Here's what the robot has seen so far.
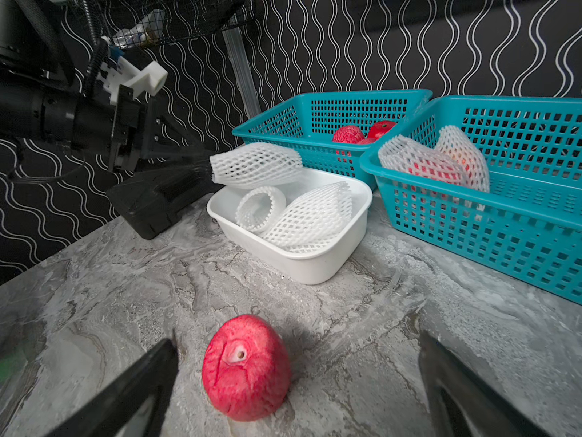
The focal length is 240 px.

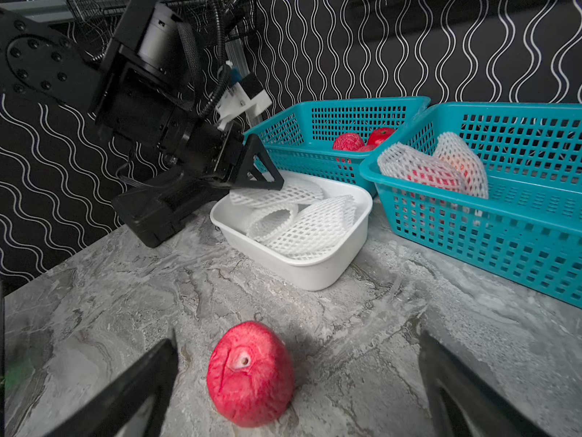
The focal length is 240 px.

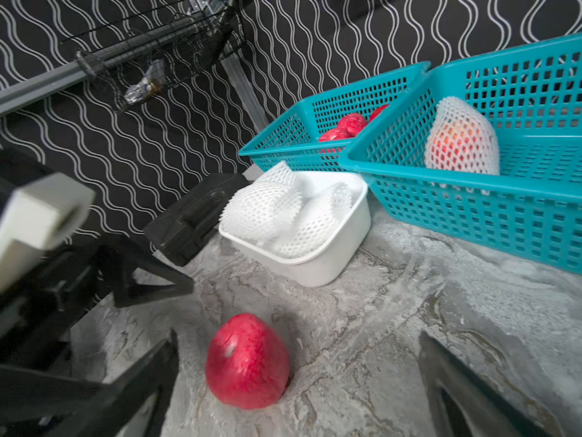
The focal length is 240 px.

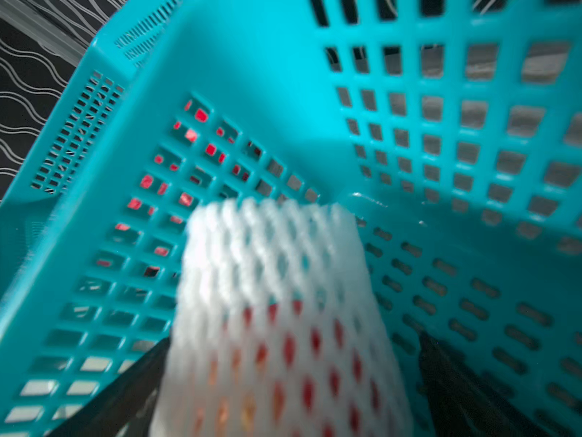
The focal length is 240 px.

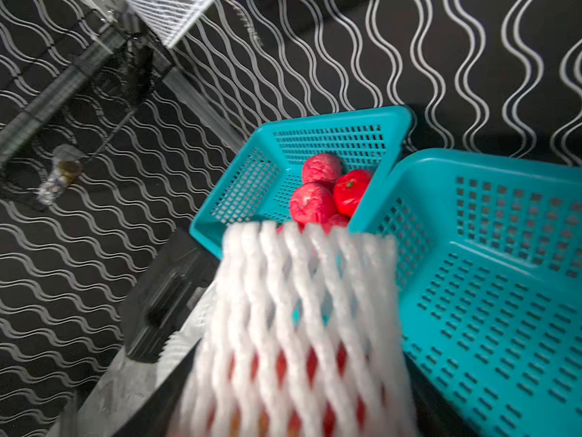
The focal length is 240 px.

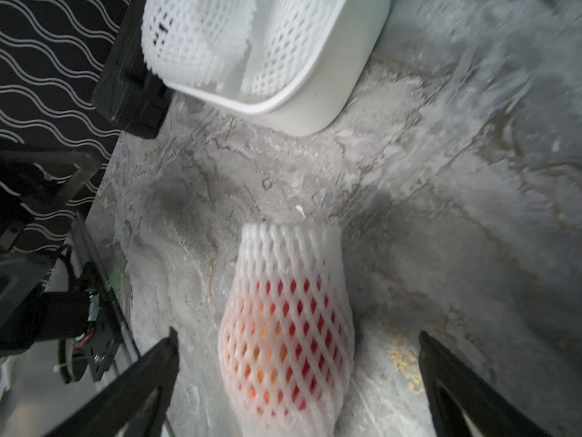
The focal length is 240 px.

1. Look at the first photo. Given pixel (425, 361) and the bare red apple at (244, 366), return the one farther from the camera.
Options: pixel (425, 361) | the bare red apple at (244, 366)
the bare red apple at (244, 366)
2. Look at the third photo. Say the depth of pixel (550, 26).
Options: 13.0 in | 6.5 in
13.0 in
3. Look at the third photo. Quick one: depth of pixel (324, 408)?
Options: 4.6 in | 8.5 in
8.5 in
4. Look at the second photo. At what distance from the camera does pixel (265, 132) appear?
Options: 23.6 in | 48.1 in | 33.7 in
23.6 in
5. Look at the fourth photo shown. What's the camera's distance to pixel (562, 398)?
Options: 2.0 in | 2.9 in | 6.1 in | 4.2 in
2.9 in
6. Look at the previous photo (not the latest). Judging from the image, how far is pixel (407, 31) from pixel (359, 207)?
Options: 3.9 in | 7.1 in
7.1 in
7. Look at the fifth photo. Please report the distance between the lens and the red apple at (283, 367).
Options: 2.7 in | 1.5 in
2.7 in
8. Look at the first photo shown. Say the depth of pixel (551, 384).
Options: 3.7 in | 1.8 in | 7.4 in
7.4 in
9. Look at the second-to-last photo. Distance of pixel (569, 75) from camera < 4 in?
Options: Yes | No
No
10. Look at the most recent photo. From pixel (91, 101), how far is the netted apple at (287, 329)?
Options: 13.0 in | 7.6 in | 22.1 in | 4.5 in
22.1 in
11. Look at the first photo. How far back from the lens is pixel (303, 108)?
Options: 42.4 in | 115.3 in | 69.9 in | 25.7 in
25.7 in
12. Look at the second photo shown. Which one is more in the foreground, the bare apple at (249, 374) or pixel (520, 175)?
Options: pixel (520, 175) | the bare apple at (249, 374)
the bare apple at (249, 374)
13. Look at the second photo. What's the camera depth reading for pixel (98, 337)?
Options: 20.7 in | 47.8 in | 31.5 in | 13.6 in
13.6 in
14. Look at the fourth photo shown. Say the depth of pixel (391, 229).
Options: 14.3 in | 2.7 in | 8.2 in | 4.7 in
4.7 in
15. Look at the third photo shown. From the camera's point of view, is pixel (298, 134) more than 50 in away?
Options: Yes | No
No
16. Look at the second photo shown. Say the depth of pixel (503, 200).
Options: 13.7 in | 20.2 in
13.7 in
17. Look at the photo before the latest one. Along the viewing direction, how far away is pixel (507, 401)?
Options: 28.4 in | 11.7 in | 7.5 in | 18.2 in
7.5 in
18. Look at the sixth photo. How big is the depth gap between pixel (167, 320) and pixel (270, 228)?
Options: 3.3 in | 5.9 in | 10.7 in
5.9 in
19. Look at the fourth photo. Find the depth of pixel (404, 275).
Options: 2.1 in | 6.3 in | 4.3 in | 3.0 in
4.3 in
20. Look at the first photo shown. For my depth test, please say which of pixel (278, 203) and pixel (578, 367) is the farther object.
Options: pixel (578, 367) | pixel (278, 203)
pixel (278, 203)
